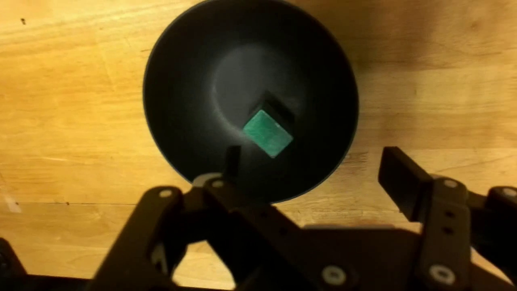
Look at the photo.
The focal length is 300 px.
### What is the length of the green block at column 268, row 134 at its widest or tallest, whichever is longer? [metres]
0.041 m

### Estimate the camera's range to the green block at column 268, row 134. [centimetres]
27.4 cm

